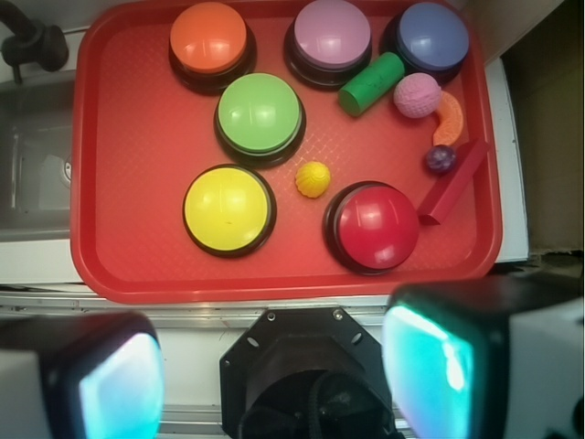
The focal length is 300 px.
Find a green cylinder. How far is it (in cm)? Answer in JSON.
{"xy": [370, 84], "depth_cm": 26.9}
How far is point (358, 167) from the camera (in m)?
0.296
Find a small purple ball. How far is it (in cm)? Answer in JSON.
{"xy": [440, 159], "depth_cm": 27.4}
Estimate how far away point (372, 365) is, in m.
0.270
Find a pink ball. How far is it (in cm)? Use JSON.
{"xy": [417, 96], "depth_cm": 26.2}
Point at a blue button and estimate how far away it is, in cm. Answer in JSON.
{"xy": [432, 34], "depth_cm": 26.4}
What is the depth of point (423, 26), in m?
0.265
